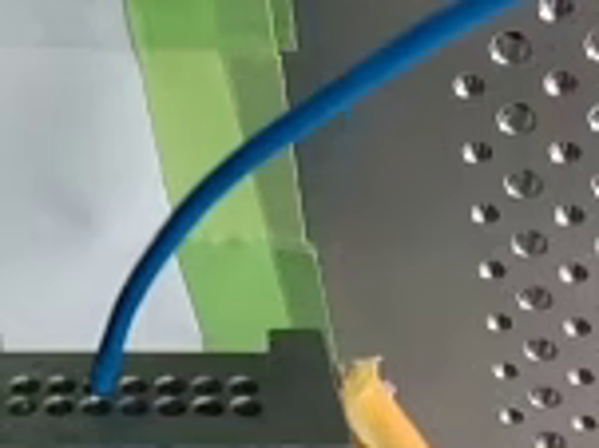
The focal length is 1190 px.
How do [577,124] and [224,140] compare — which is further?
[224,140]

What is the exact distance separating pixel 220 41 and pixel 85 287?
0.12 m

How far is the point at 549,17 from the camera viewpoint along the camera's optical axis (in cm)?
27.7

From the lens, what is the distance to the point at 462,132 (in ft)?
0.99

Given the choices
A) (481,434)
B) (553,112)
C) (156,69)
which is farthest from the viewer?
(481,434)

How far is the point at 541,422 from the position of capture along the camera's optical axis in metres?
0.37

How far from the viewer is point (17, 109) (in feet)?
1.11

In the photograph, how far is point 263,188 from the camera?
331 mm

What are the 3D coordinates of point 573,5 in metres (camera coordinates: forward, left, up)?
(0.274, -0.058, 0.047)

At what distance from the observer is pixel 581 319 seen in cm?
34.2

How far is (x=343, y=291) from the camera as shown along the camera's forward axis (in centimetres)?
35.2

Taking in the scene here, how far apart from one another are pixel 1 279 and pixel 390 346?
5.21 inches

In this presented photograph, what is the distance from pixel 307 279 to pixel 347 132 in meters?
0.06

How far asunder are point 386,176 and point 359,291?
0.05 meters

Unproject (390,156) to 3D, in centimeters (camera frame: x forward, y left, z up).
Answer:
(31.3, -2.3, 1.7)

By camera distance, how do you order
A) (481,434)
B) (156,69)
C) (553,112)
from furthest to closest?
(481,434) → (156,69) → (553,112)

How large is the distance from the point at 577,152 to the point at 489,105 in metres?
0.02

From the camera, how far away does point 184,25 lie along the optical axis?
0.30 metres

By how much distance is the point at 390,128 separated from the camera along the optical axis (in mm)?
307

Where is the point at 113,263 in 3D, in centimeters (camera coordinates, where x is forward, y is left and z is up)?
(36.9, 5.8, -1.2)

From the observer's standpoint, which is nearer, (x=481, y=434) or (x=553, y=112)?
(x=553, y=112)

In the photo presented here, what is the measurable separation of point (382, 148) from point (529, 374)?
0.288 ft
